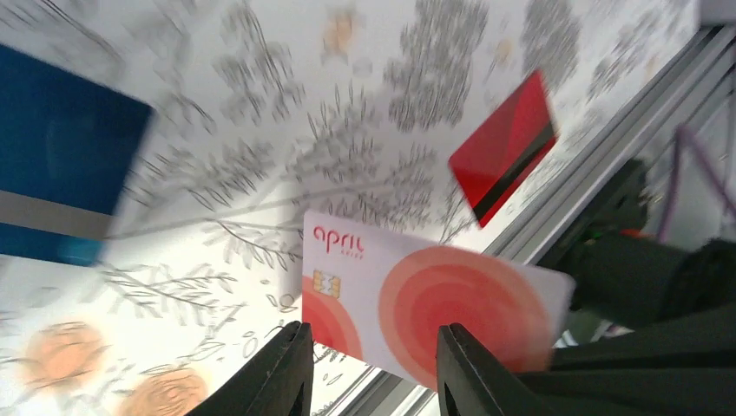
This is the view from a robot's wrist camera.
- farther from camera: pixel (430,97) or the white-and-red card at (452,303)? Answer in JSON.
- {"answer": "pixel (430,97)"}
